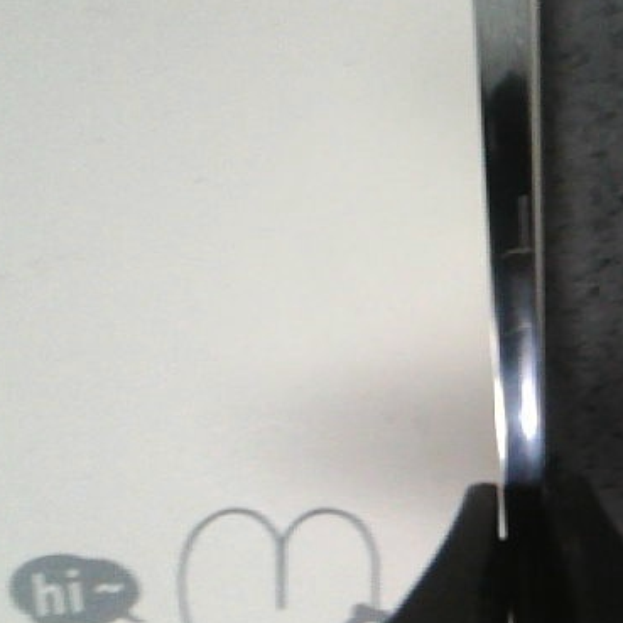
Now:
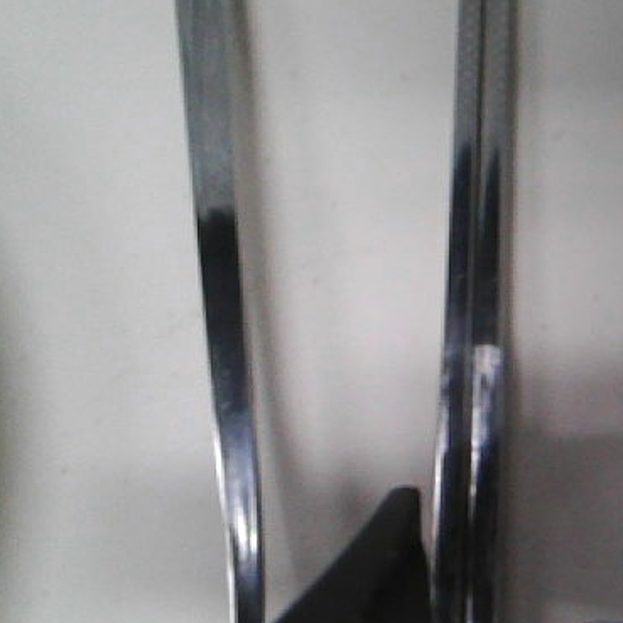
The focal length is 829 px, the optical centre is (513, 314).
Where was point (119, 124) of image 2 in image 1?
out of view
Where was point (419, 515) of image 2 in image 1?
on the gripper
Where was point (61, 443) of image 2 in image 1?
out of view
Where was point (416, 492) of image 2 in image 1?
on the gripper
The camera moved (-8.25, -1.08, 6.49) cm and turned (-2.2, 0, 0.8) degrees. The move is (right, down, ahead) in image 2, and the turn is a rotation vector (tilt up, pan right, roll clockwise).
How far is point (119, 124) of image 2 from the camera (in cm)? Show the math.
In image 1: out of view, so can't triangulate
Depth ~ 13.8 cm
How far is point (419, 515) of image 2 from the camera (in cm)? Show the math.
In image 1: it moves with the camera, so can't triangulate
Depth ~ 10.2 cm
